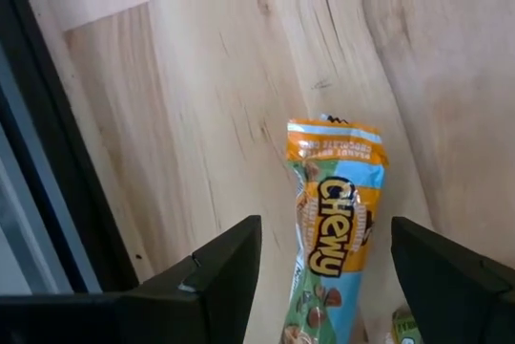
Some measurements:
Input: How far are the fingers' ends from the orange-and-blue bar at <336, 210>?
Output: 0.9cm
